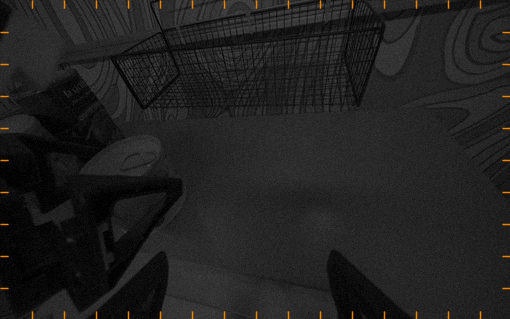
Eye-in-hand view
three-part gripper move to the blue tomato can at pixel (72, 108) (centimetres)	22 left, 4 up, 18 forward
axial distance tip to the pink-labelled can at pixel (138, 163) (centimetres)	8
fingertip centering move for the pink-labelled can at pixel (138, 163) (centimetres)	9 left, 1 up
